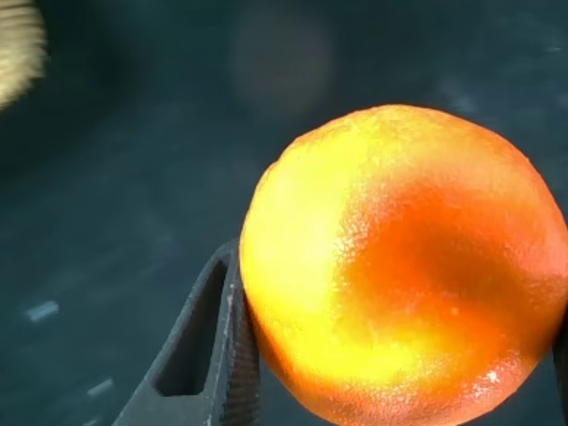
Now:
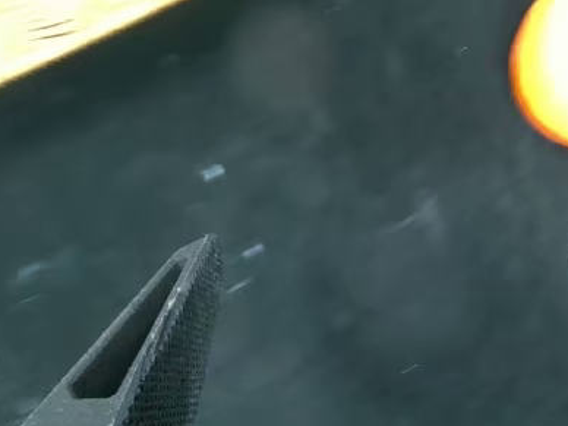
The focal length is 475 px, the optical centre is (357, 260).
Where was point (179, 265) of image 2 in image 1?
on the gripper
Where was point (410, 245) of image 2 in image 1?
hidden
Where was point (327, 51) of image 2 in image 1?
[165, 166]
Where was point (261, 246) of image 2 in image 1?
[104, 386]
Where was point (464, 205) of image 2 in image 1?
hidden
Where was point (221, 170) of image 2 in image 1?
[48, 310]
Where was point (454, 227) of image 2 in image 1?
hidden
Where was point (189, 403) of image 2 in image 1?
on the gripper
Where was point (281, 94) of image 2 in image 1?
[113, 220]
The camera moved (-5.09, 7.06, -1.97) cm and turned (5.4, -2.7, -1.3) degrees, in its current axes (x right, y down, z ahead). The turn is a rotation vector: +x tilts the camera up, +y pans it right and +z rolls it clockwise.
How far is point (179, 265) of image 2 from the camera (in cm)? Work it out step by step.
In image 1: it moves with the camera, so can't triangulate
Depth by eye ≈ 10.8 cm
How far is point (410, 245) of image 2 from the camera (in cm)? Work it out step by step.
In image 1: hidden, so can't triangulate
Depth by eye ≈ 21.9 cm
